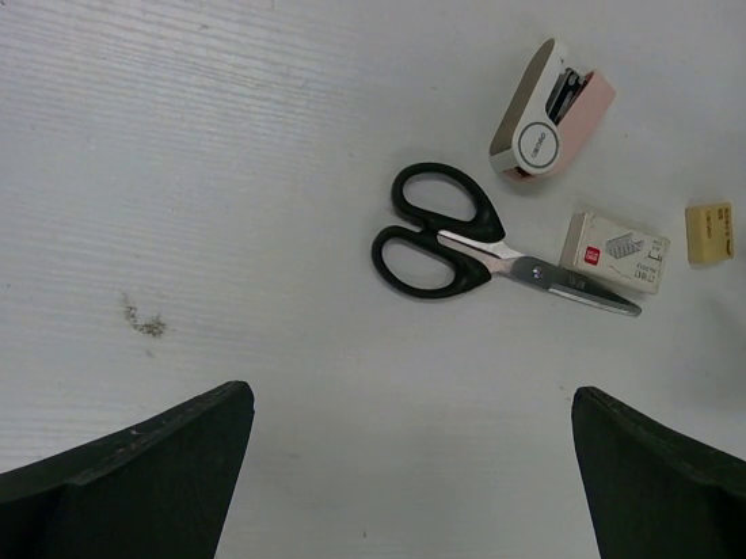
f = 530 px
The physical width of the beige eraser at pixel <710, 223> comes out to 2.4 cm.
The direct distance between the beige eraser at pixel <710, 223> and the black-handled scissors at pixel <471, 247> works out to 14.0 cm.
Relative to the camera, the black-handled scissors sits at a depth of 26.3 cm.
